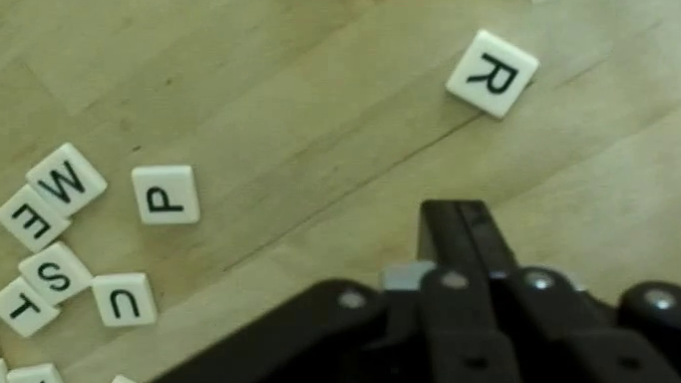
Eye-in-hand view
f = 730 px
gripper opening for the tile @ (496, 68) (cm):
1.9
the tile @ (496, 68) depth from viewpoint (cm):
20.0
